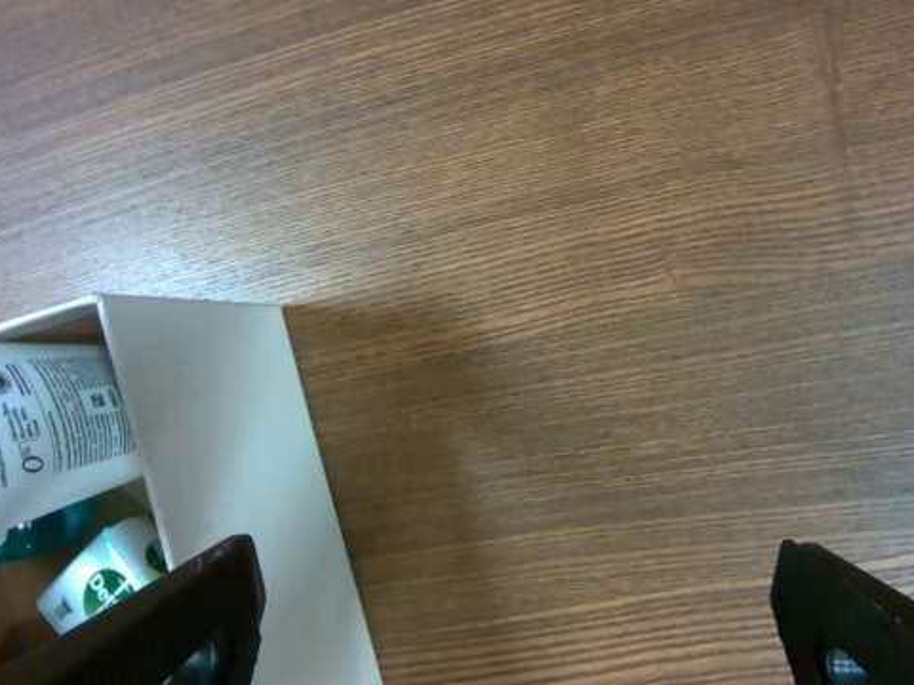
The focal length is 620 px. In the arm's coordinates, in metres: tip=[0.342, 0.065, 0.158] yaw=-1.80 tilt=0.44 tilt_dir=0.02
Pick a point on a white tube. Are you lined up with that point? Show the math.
White tube: at (29, 419)
Where the gripper would land: (580, 421)
Error right in the picture: about -0.153 m
Error up in the picture: about 0.010 m
Picture right, in the arm's axes = (cos(yaw), sin(yaw)) = (cos(-1.80), sin(-1.80)) = (-0.227, -0.974)
Picture up, in the arm's axes = (-sin(yaw), cos(yaw)) = (0.974, -0.227)
Move = error right * picture right + error up * picture up = -0.153 * (-0.227, -0.974) + 0.010 * (0.974, -0.227) = (0.044, 0.147) m
Target = tip + move = (0.342, 0.065) + (0.044, 0.147) = (0.386, 0.212) m
Distance to move = sqrt(0.044^2 + 0.147^2) = 0.153 m
Lined up (within 0.02 m)? 0.153 >= 0.02, so no
